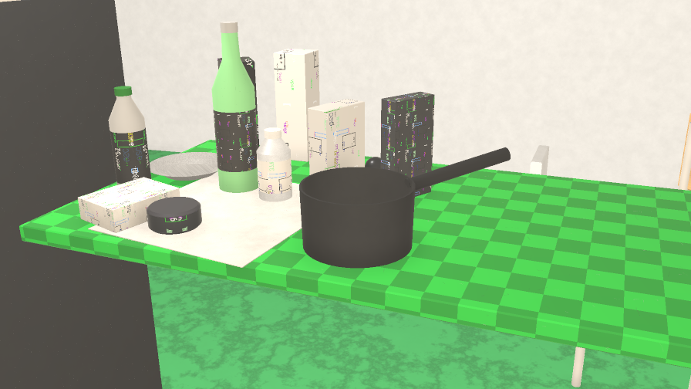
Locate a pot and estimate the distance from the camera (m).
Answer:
[369,223], 0.908 m

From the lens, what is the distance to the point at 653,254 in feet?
3.166

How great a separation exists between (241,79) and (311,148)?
215 millimetres

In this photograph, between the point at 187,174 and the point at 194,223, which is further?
the point at 187,174

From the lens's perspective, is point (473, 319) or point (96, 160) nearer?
point (473, 319)

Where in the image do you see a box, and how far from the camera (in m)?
(123,203), 1.067 m

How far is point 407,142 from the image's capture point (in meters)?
1.149

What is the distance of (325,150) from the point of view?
1.034 meters

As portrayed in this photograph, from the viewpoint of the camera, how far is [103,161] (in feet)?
5.251

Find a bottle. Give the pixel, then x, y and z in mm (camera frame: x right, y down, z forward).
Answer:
[128,138], at (-392, -101, 1203)

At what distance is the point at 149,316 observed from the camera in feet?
6.050

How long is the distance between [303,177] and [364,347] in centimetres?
121.9

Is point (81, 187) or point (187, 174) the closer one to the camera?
point (187, 174)

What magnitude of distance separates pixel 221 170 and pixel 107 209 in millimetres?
237

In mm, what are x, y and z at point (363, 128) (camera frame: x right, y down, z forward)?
(30, -108, 1089)

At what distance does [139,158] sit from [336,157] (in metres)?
0.402

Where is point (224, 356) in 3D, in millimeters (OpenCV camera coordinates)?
(-425, 565, 2332)

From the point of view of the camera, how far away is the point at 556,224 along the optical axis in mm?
1074

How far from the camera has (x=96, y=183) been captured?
1.587 meters

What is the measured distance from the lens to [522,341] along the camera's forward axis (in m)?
2.401
